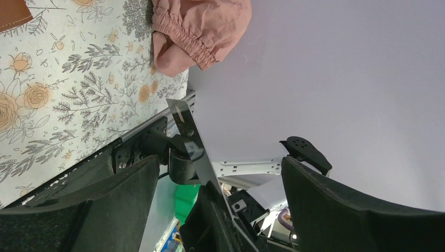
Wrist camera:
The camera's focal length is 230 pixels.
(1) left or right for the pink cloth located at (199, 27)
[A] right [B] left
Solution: B
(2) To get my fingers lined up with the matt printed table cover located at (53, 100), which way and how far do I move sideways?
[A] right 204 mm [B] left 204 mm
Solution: B
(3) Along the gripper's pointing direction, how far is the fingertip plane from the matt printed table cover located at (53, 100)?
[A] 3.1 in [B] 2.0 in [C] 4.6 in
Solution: C
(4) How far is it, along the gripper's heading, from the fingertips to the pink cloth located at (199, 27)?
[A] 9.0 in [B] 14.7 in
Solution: B
